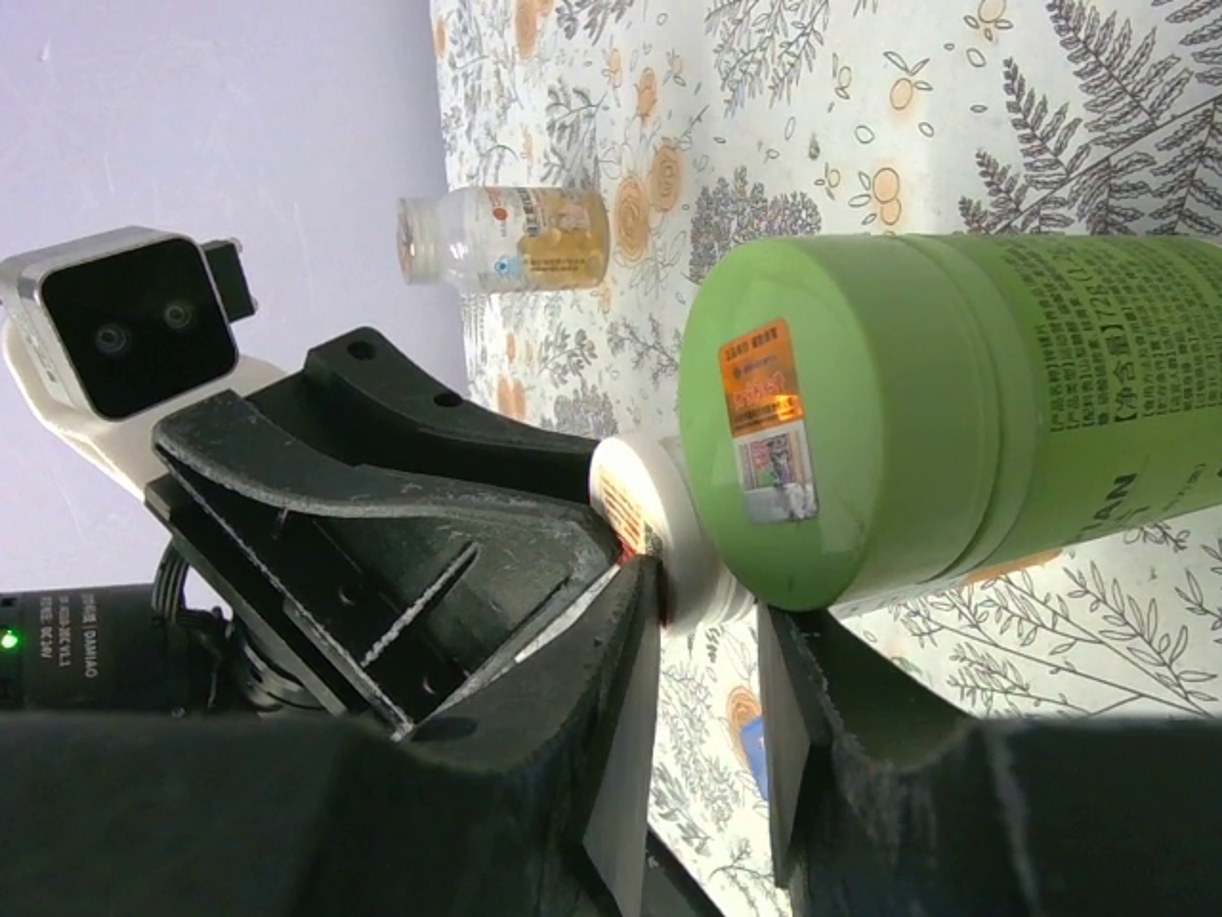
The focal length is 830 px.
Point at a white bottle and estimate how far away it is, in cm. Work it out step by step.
Location: (495, 239)
Edges: (398, 240), (608, 240)
Apparent span = 608 - 398 = 210 px
Actual span: about 9.8 cm
Distance = focal length * actual span / apparent span = 830 * 9.8 / 210 = 38.7 cm
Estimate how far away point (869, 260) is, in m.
0.100
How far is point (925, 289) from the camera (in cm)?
9.8
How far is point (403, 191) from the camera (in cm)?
76.4
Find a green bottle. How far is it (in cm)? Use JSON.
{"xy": [972, 400], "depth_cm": 9.4}
